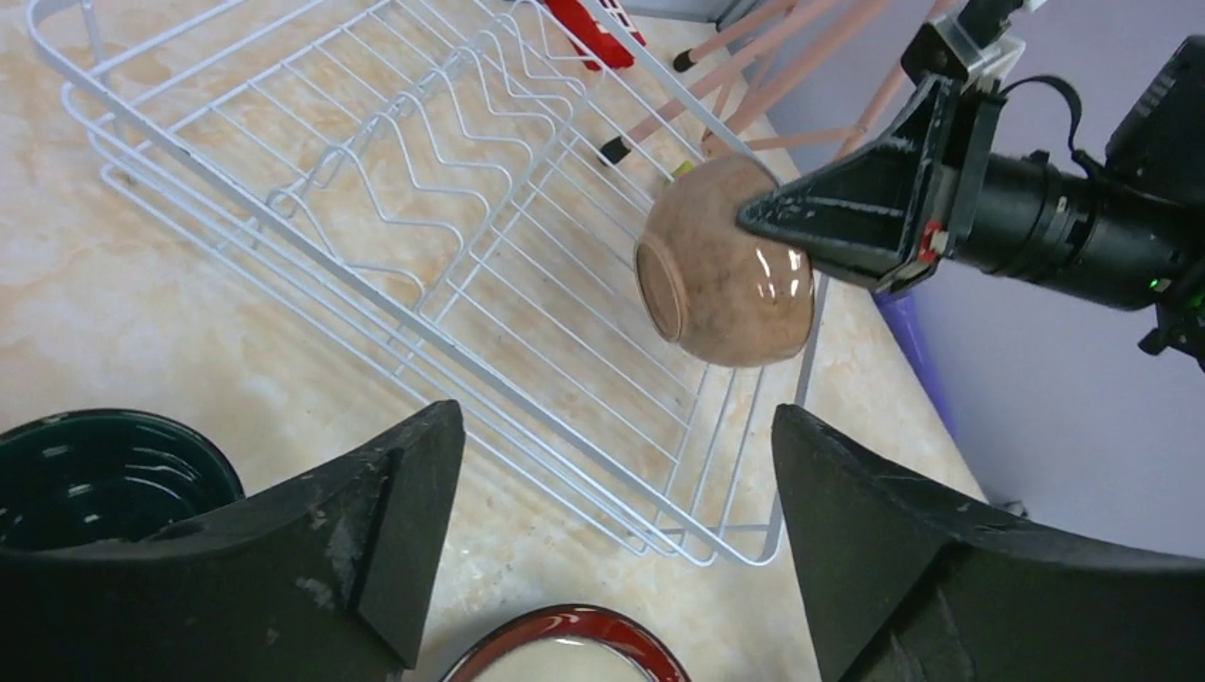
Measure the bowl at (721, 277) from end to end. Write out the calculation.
Physical span: about 11.5 cm
Edge pixels: (680, 175), (761, 364)
Span in pixels = sqrt((761 - 680)^2 + (364 - 175)^2) = 206 px
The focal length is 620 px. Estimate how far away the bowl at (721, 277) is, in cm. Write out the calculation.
Depth = focal length * physical span / span in pixels = 620 * 11.5 / 206 = 34.6 cm
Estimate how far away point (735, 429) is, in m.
0.518
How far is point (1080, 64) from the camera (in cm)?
59.4
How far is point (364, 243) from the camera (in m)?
0.391
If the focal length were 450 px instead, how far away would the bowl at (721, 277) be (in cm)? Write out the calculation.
Depth = focal length * physical span / span in pixels = 450 * 11.5 / 206 = 25.1 cm
